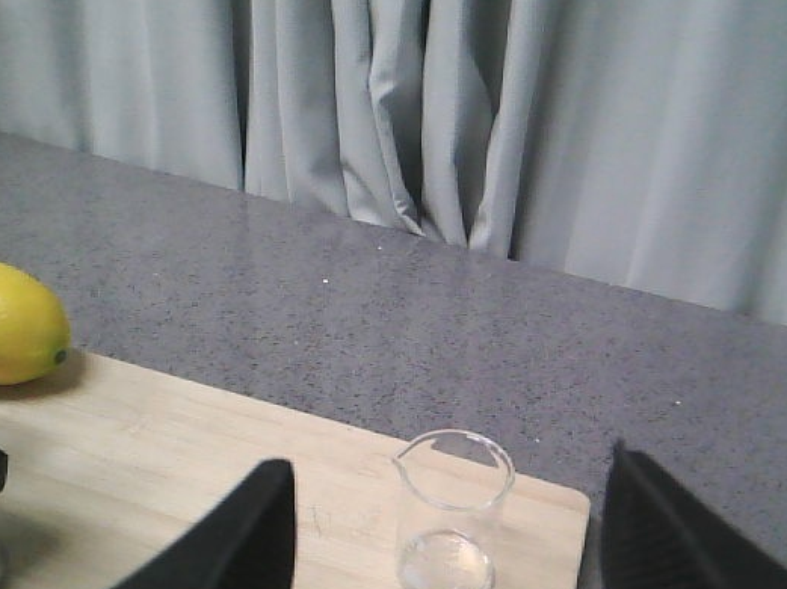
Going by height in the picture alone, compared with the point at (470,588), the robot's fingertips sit higher.
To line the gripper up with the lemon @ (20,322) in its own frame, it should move 9 inches to the left and 3 inches down.
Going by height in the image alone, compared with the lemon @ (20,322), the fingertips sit lower.
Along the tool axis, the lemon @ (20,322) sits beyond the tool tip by 10 inches.
